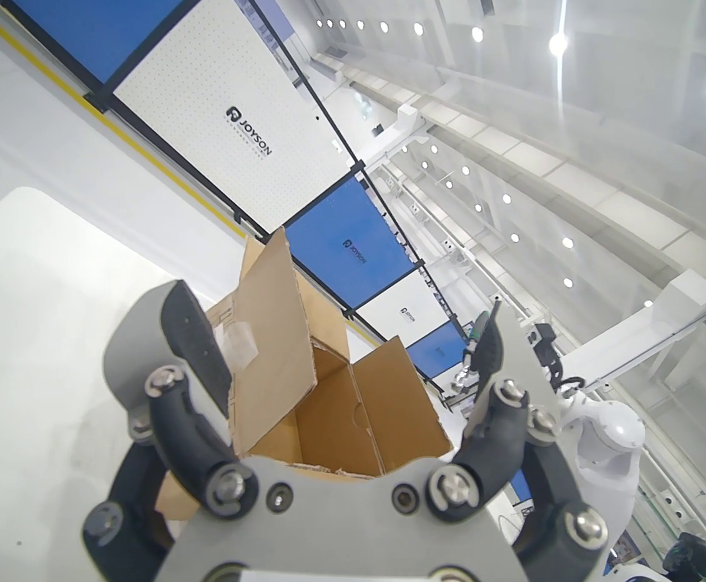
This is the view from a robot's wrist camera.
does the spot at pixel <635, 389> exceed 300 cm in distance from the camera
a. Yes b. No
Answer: a
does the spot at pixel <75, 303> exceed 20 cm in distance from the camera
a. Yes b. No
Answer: a
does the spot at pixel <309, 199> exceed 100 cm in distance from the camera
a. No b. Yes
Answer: b
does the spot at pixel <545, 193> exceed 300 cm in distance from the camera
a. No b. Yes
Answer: b
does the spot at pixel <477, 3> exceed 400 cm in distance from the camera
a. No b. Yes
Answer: b
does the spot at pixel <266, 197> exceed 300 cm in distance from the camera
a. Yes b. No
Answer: b
